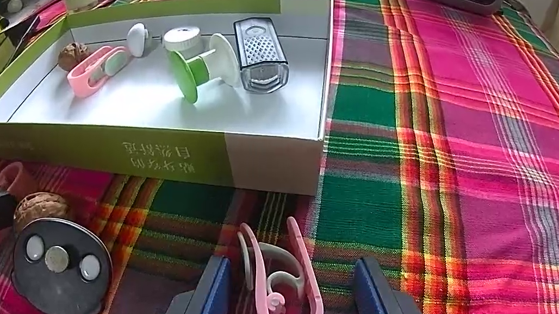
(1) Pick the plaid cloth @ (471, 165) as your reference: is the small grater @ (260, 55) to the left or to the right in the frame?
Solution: left
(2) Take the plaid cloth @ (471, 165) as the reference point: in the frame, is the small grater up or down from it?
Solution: up
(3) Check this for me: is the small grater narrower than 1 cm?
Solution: no
